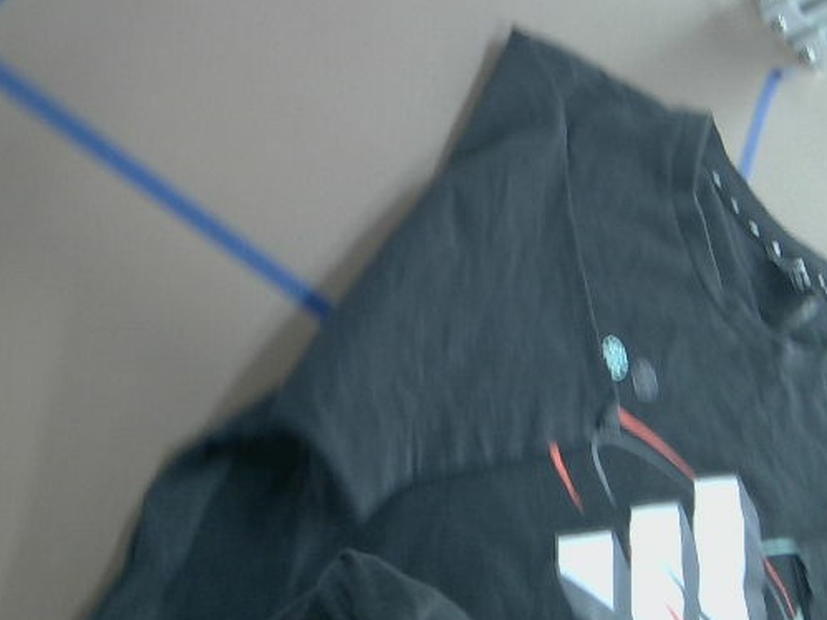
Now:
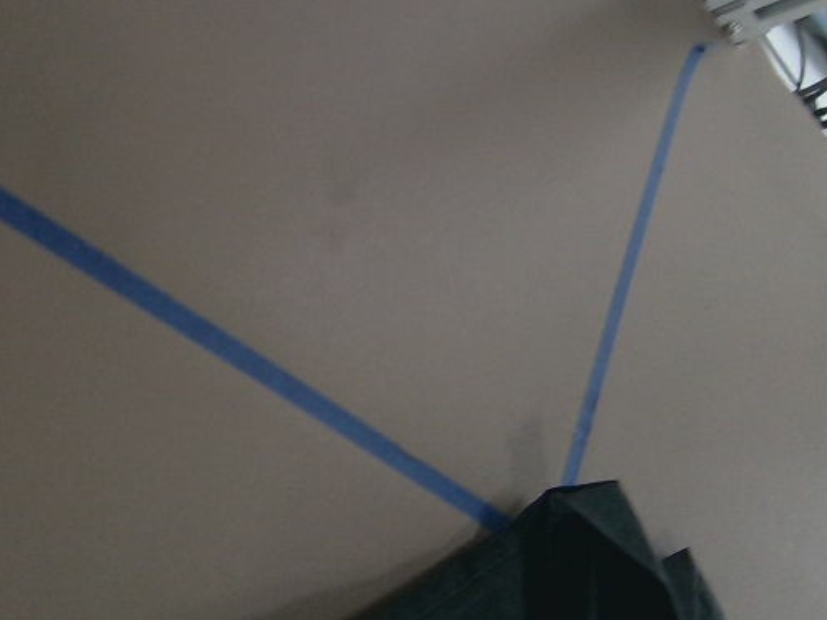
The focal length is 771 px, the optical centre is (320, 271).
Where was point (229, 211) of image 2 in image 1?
[365, 215]
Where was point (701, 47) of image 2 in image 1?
[778, 72]
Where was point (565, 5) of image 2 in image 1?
[647, 39]
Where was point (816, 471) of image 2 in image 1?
out of view
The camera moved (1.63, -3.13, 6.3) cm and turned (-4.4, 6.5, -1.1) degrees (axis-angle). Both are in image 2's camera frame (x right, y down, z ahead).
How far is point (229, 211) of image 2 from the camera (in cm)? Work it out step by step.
Match in image 1: (365, 215)
Lens distortion: small
With the camera's turn undone = (365, 215) rotated by (4.4, -6.5, 1.1) degrees = (279, 155)
Shift in y = 155 - 211 = -56 px
Pixels from centre = 155 - 271 = -116 px
Depth = (focal length * move down - pixels from centre * move ahead) / shift = (771 * (-3.13) - (-116) * 6.3) / (-56) = (-2413.23 - (-730.8)) / (-56) = -1682.43 / (-56) = 30.0 cm
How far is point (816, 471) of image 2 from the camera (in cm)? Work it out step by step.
Match in image 1: out of view, so can't triangulate
Estimated depth: about 50.1 cm
